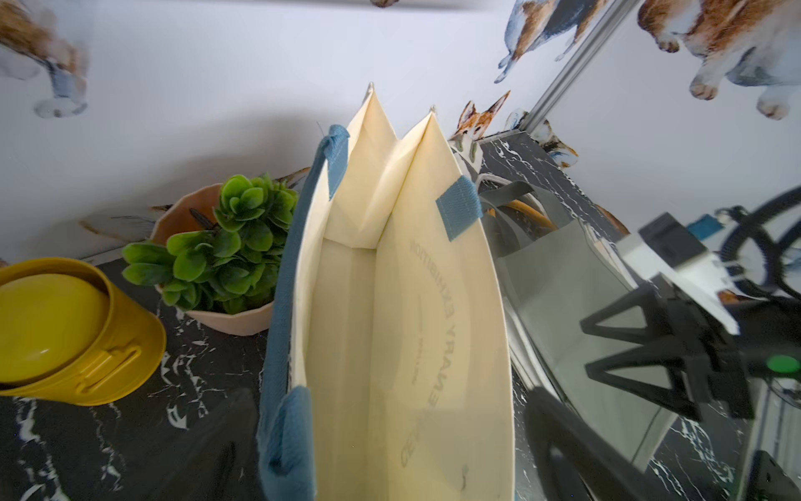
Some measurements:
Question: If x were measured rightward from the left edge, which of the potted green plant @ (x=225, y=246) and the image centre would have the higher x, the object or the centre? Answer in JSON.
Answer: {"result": "the centre"}

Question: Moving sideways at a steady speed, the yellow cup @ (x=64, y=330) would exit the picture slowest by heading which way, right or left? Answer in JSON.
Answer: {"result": "right"}

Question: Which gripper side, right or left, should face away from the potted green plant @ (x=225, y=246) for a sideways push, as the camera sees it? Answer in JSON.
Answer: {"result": "right"}

